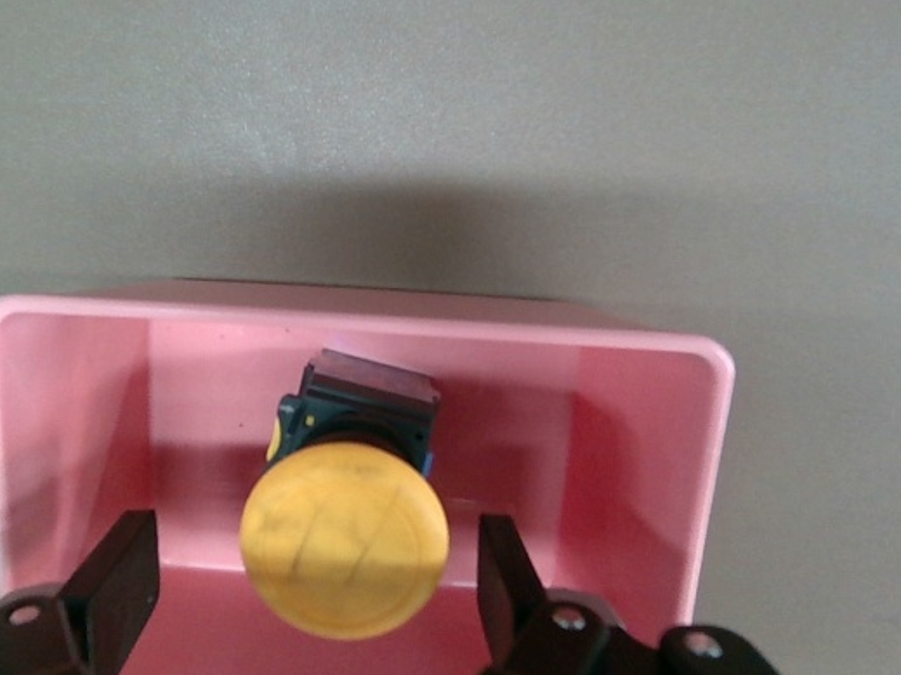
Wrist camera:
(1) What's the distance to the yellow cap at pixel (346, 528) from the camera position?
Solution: Approximately 12.0 centimetres
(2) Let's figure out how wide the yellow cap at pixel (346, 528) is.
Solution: Approximately 3.8 centimetres
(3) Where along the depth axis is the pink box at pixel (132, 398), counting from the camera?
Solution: Approximately 18.9 centimetres
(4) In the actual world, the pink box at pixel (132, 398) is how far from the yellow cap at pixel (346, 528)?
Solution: Approximately 9.4 centimetres
